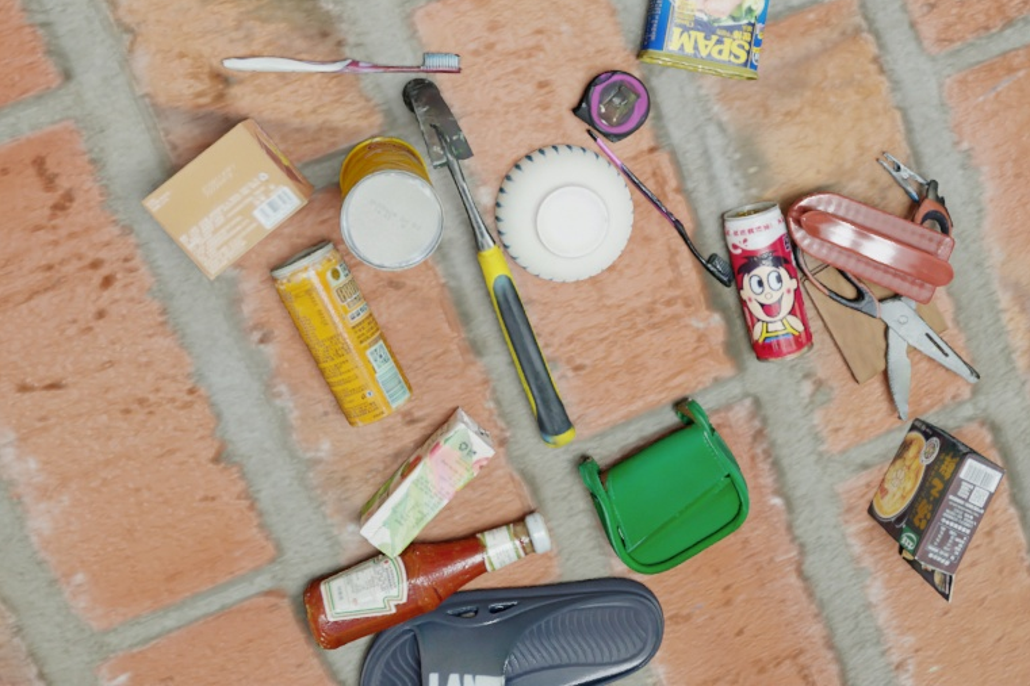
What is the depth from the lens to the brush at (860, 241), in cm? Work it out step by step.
Edge pixels: (787, 213), (952, 276)
Physical size parallel to the image plane ≈ 15.0 cm
Apparent size = √((952 - 787)² + (276 - 213)²) = 177 px
Focal length ≈ 1240 px
Distance from the camera = focal length · physical size / apparent size = 1240 · 15.0 / 177 = 105.1 cm
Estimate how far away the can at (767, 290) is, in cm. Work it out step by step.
Edge pixels: (748, 204), (786, 358)
Physical size parallel to the image plane ≈ 13.8 cm
Apparent size = √((786 - 748)² + (358 - 204)²) = 159 px
Distance from the camera = focal length · physical size / apparent size = 1240 · 13.8 / 159 = 107.6 cm
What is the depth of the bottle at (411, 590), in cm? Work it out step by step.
Edge pixels: (307, 621), (547, 524)
Physical size parallel to the image plane ≈ 21.7 cm
Apparent size = √((547 - 307)² + (621 - 524)²) = 259 px
Distance from the camera = focal length · physical size / apparent size = 1240 · 21.7 / 259 = 103.9 cm
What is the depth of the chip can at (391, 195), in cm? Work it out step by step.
Edge pixels: (389, 136), (389, 271)
Physical size parallel to the image plane ≈ 10.0 cm
Apparent size = 271 - 136 = 135 px
Distance from the camera = focal length · physical size / apparent size = 1240 · 10.0 / 135 = 91.9 cm
